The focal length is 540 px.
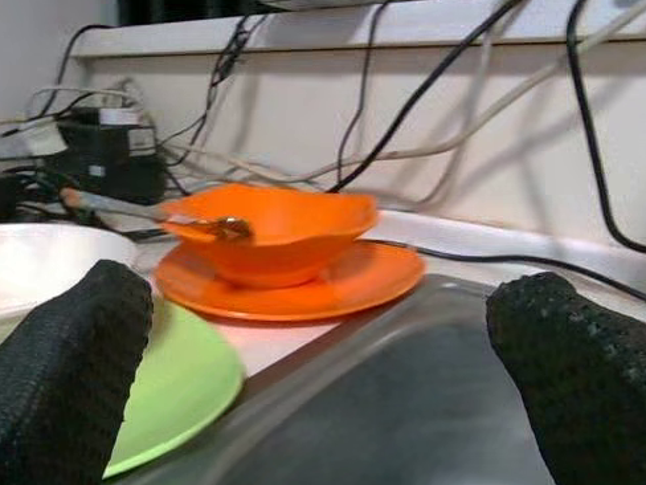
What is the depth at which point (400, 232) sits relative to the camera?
558 mm

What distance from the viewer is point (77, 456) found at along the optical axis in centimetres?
6.7

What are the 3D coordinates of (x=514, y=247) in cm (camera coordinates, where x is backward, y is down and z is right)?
(-50.1, 0.4, 17.6)

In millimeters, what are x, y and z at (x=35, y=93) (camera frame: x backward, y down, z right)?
(-763, -221, -427)

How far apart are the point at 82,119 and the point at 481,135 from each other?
0.514 metres

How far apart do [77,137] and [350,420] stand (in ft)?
1.758

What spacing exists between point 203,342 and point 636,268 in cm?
35.3

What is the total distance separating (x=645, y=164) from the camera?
436 mm

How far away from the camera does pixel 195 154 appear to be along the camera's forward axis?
0.711 meters

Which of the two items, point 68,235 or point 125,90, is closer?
point 68,235

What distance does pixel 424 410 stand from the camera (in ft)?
1.287

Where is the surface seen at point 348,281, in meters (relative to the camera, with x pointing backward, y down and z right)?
(-0.441, 0.032, 0.021)

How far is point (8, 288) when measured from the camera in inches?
12.50

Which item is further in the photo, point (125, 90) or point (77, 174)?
point (125, 90)

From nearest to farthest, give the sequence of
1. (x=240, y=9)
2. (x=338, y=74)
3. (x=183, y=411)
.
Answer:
1. (x=183, y=411)
2. (x=338, y=74)
3. (x=240, y=9)

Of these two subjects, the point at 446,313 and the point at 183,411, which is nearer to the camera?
the point at 183,411

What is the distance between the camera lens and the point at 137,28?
727 mm

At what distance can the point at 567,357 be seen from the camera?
0.080 meters

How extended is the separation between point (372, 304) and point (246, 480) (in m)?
0.172

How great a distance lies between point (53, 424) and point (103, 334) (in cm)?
1.7

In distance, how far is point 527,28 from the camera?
0.436 m

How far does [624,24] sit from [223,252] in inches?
12.21

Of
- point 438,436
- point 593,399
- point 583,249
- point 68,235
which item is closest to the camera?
point 593,399
